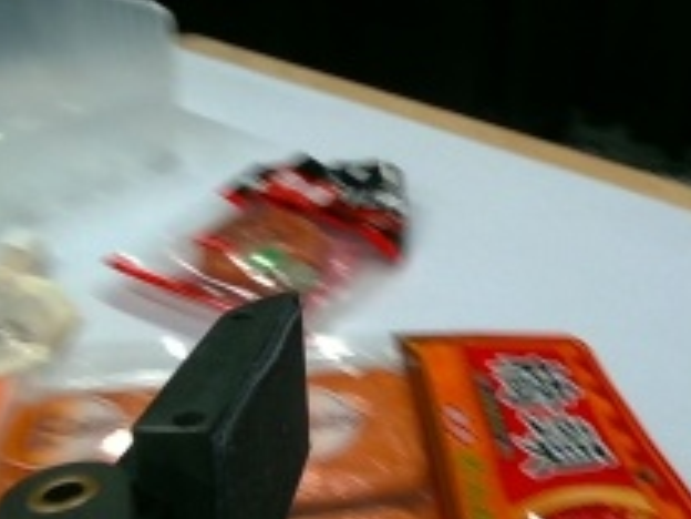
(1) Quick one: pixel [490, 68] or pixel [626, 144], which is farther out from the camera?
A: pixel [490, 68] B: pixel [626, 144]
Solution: B
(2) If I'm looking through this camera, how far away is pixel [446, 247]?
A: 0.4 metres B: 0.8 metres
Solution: A
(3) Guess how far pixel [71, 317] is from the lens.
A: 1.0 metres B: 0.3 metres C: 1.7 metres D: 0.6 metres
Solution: B
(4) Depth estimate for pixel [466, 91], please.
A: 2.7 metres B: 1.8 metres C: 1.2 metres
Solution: B
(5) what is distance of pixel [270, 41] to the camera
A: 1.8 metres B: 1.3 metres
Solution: A
